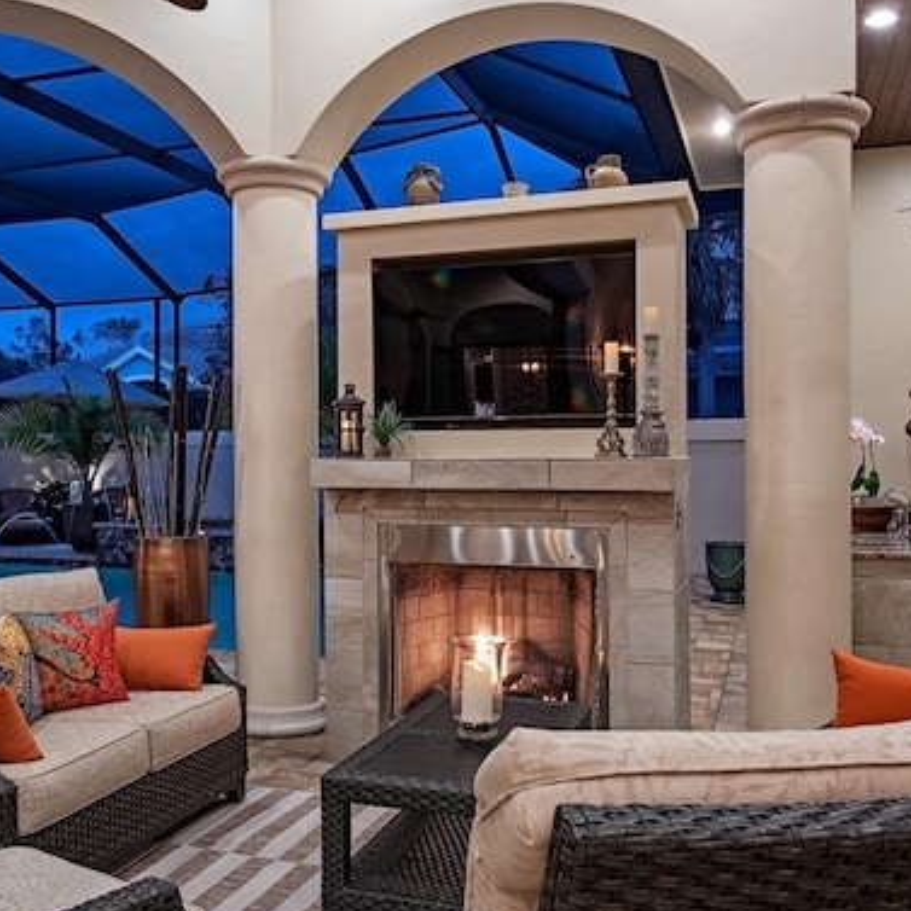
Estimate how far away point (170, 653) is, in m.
3.59
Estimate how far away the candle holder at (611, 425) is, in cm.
417.2
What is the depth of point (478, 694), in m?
2.91
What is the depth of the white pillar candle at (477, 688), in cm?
289.3
